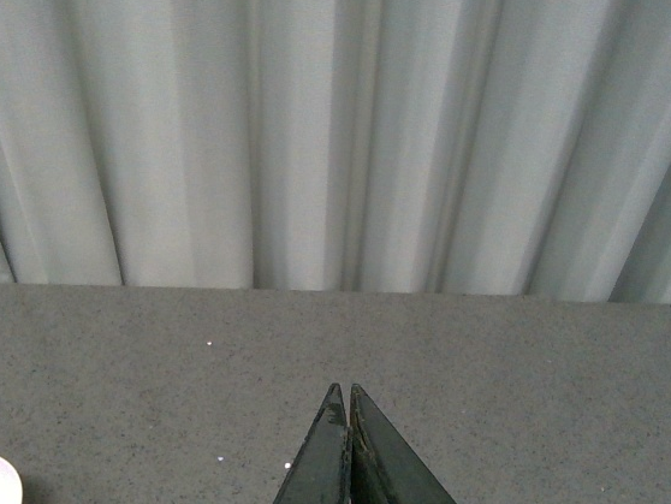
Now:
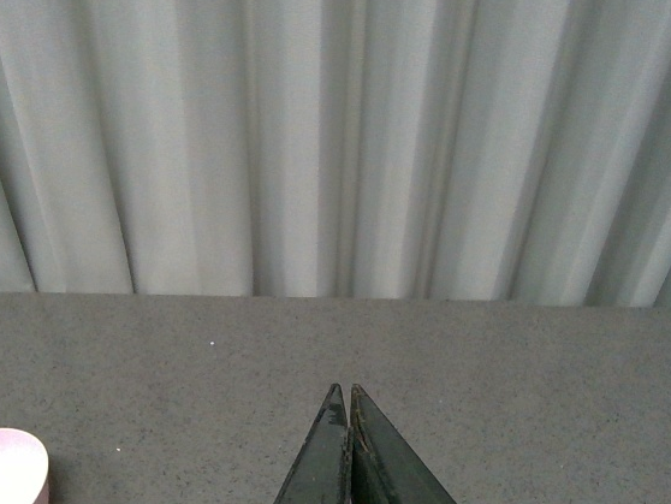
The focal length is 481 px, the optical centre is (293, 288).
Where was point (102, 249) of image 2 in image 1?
[87, 237]
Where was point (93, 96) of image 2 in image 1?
[73, 64]
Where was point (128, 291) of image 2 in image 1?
[116, 283]
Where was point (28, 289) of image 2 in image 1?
[5, 279]
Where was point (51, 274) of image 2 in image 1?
[31, 264]
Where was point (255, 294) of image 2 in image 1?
[255, 286]
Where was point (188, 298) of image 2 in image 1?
[182, 292]
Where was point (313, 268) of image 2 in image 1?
[319, 260]
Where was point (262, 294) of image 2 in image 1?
[263, 286]
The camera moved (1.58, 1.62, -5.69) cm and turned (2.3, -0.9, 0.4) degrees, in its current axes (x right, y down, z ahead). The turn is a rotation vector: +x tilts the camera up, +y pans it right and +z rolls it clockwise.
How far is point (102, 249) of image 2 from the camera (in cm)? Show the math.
Same point in image 1: (87, 237)
Lens distortion: small
Without the rotation = (87, 237) rotated by (-2.3, 0.9, -0.4) degrees = (96, 258)
Parallax in y = 258 - 249 = 9 px, too small to triangulate
Estimated depth ≈ 65.3 cm
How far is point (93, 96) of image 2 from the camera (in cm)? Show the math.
Same point in image 1: (73, 64)
Lens distortion: small
Without the rotation = (73, 64) rotated by (-2.3, 0.9, -0.4) degrees = (84, 90)
Parallax in x = 84 - 93 = -9 px, too small to triangulate
Estimated depth ≈ 55.7 cm
